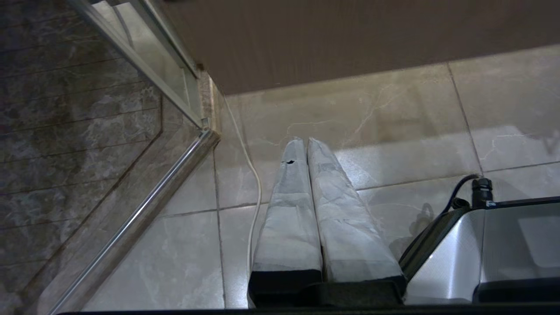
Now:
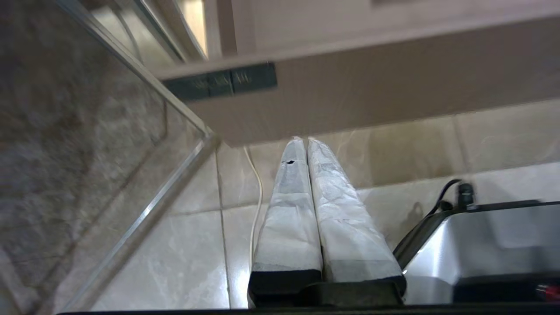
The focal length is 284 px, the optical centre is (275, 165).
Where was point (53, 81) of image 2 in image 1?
[46, 77]
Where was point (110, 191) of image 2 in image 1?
[101, 190]
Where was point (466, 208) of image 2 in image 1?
[485, 204]
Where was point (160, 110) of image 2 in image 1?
[156, 106]
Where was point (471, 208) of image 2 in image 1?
[491, 205]
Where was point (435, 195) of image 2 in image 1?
[445, 196]
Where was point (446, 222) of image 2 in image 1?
[462, 221]
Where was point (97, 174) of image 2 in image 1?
[89, 173]
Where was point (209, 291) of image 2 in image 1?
[204, 298]
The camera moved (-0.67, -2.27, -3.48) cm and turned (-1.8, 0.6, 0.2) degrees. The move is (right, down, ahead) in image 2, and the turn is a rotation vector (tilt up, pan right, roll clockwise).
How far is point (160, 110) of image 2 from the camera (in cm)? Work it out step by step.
Match in image 1: (156, 106)
Lens distortion: small
Without the rotation = (156, 106) rotated by (1.8, -0.6, -0.2) degrees = (151, 97)
Shift in y = 97 - 110 = -13 px
Pixels from centre = 97 - 165 = -68 px
Depth = (focal length * move down - pixels from centre * move ahead) / shift = (284 * (-2.27) - (-68) * (-3.48)) / (-13) = (-644.68 - 236.64) / (-13) = -881.32 / (-13) = 67.8 cm
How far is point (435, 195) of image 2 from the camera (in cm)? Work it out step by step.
Match in image 1: (445, 196)
Lens distortion: small
Without the rotation = (445, 196) rotated by (1.8, -0.6, -0.2) degrees = (441, 186)
Shift in y = 186 - 195 = -9 px, too small to triangulate
Estimated depth ≈ 63.0 cm
